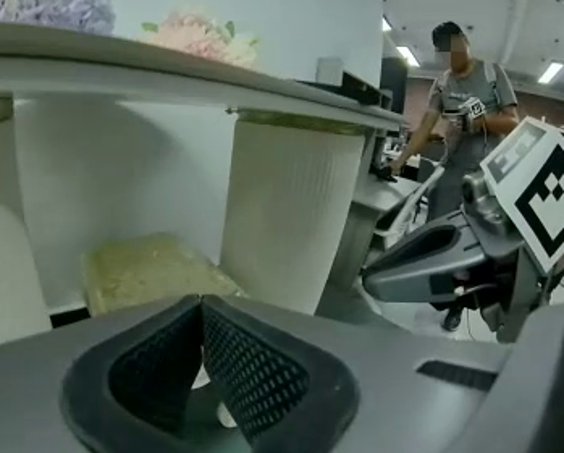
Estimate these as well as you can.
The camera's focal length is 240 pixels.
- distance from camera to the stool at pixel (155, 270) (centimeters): 42.4
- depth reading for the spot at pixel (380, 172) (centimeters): 166.0
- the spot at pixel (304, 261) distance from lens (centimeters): 52.2
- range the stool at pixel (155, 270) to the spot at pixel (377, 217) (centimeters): 94.2
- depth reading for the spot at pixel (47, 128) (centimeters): 34.9
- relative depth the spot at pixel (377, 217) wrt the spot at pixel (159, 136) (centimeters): 50.5
